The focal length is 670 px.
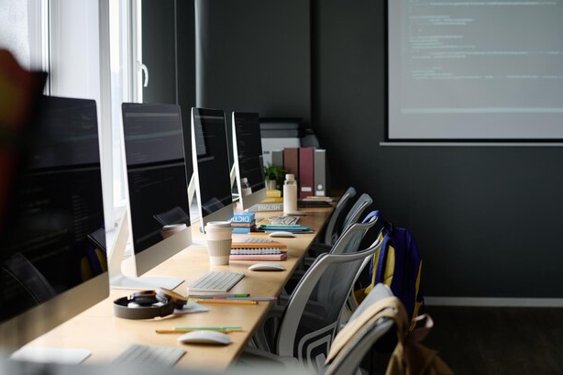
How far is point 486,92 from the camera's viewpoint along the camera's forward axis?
196 inches

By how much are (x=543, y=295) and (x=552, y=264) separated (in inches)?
9.5

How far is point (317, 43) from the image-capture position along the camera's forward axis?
16.7 ft

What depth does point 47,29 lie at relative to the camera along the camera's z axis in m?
2.98

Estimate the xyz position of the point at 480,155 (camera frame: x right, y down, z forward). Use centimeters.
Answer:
(147, -24, 500)

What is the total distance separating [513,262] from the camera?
502 cm

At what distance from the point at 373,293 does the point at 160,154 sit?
0.90 meters

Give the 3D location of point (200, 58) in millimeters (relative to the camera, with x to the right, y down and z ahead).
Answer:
(-615, -981, 5115)

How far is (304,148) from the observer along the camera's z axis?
465 cm

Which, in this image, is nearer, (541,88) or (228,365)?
(228,365)

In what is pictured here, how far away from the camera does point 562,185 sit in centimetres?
497

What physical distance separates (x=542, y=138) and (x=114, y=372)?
5058 millimetres

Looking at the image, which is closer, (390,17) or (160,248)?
(160,248)

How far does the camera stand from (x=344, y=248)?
241cm

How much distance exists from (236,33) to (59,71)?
496cm

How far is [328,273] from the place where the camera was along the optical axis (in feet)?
6.73

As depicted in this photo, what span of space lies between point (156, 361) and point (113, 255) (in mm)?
761

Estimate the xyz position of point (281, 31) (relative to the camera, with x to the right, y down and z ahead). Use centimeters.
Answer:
(0, -116, 504)

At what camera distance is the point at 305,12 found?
4990 millimetres

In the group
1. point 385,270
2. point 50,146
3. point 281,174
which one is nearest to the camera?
point 50,146

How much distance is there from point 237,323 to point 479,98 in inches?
152

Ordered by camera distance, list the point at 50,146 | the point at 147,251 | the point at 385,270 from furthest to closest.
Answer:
the point at 385,270 → the point at 147,251 → the point at 50,146

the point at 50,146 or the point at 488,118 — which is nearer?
the point at 50,146
